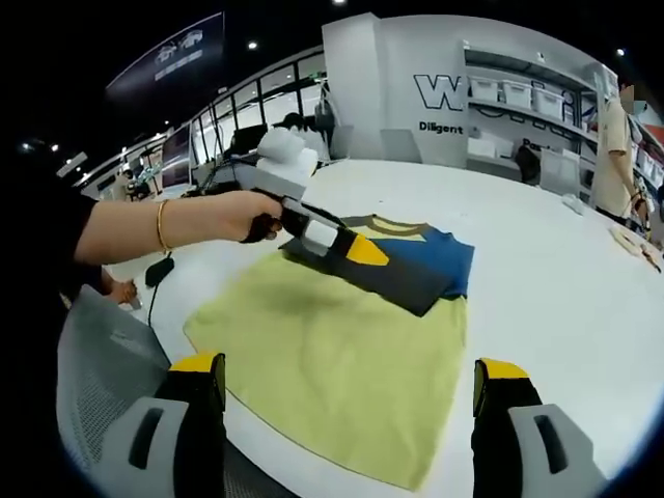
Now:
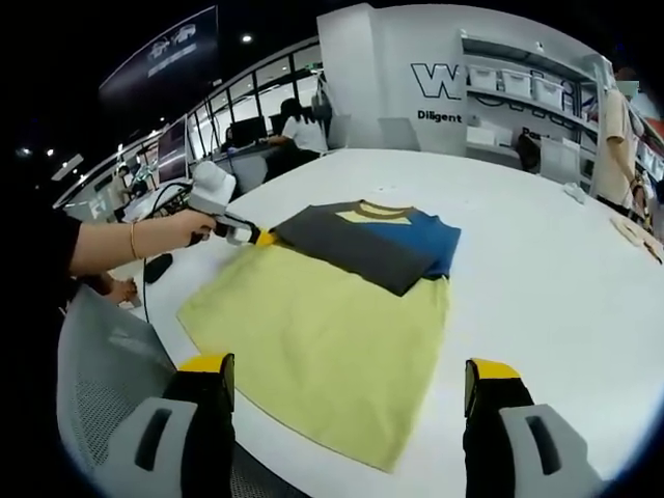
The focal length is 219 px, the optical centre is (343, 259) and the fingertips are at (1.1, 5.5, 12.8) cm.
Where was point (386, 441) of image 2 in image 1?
[412, 461]
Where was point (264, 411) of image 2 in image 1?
[285, 436]
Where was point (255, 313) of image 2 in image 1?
[266, 327]
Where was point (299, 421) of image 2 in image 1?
[323, 446]
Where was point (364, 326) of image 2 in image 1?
[383, 345]
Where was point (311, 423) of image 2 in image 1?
[336, 447]
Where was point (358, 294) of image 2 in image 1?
[377, 313]
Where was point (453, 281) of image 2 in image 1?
[470, 299]
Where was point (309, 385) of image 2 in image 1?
[332, 407]
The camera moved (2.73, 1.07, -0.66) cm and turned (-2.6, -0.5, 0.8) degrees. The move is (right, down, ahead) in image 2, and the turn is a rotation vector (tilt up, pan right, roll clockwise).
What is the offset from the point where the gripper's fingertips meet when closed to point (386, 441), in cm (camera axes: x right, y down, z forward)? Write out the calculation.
Match in image 1: (412, 461)
Lens distortion: too large to triangulate
Estimated depth: about 13.9 cm
Right of the camera: about 3.7 cm
Down from the camera: about 15.8 cm
Offset = (right, down, depth) - fingertips = (3.7, 15.8, 13.9) - (1.1, 5.5, 12.8) = (2.6, 10.3, 1.1) cm
Would the fingertips close on that exact spot? no
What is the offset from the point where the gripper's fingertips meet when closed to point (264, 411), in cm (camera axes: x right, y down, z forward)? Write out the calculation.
Match in image 1: (285, 436)
Lens distortion: too large to triangulate
Estimated depth: about 17.0 cm
Right of the camera: about -8.0 cm
Down from the camera: about 15.2 cm
Offset = (right, down, depth) - fingertips = (-8.0, 15.2, 17.0) - (1.1, 5.5, 12.8) = (-9.1, 9.7, 4.2) cm
Would the fingertips close on that exact spot? no
